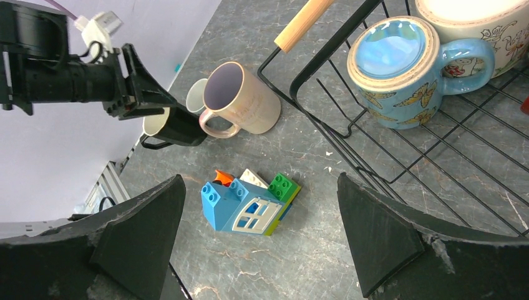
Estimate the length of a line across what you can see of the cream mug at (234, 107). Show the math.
Physical span ≈ 13.0 cm
Opposite edges: (206, 84), (265, 132)
Span in pixels = sqrt((265 - 206)^2 + (132 - 84)^2) = 76 px
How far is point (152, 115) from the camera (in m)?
0.484
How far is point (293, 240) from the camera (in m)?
0.409
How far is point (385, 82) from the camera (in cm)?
25.4
